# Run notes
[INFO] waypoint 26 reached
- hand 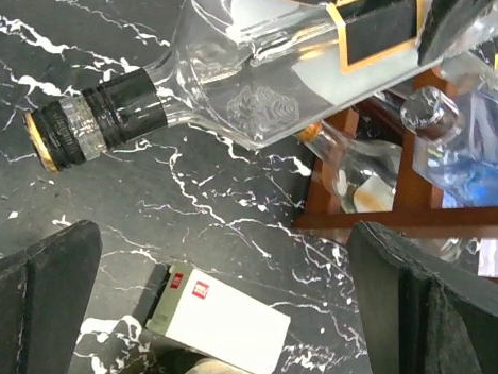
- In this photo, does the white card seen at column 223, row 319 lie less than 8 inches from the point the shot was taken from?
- nope
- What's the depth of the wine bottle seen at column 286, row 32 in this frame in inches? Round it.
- 8 inches
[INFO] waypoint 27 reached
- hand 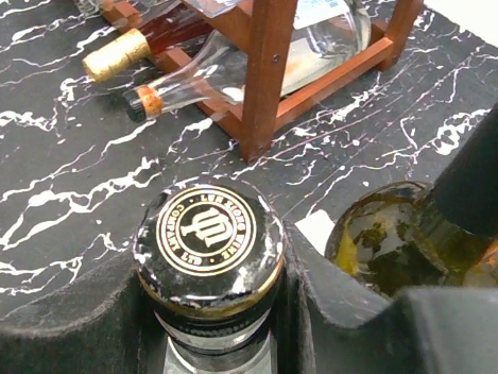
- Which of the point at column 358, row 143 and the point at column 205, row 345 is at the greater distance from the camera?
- the point at column 358, row 143
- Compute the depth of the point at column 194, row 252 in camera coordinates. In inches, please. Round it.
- 4 inches
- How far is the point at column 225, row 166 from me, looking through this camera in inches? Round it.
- 17 inches
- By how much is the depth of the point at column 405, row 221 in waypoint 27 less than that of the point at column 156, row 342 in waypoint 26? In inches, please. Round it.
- 8 inches
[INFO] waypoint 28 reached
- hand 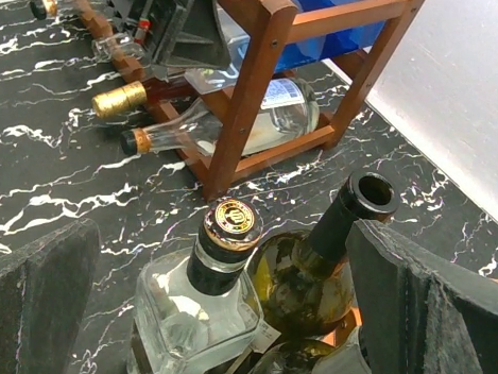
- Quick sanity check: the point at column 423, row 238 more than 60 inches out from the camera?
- nope
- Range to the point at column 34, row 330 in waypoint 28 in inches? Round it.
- 4 inches
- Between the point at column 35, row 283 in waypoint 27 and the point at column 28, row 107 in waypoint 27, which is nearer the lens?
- the point at column 35, row 283 in waypoint 27
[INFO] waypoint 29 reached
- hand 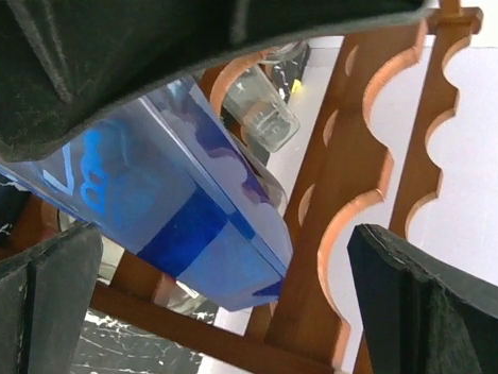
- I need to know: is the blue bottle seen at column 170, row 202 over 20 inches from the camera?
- nope
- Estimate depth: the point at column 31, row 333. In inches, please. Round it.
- 4 inches
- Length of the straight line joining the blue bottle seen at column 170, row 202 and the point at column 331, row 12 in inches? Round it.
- 6 inches
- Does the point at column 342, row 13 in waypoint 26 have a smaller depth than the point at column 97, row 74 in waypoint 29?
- nope
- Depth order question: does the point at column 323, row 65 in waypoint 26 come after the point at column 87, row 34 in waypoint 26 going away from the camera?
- nope
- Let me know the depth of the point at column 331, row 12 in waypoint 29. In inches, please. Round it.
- 4 inches
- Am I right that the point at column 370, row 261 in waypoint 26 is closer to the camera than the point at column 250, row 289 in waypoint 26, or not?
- yep
